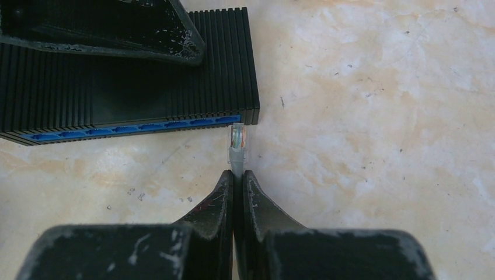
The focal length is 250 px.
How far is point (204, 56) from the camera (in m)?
0.14
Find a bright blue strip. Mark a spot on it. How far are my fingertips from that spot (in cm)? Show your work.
Where the fingertips would meet: pixel (240, 176), depth ~ 14.9 cm
Bright blue strip: pixel (157, 126), depth ~ 14.6 cm
Ahead = object depth - fingertip depth = 14.6 - 14.9 = -0.3 cm
Right of the fingertips ~ -4.8 cm
Down from the fingertips ~ -2.9 cm
Straight-line distance = sqrt(ahead**2 + right**2 + down**2) = sqrt((-0.3)**2 + (-4.8)**2 + (-2.9)**2) = 5.6 cm
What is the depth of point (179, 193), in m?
0.15
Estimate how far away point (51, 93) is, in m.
0.13
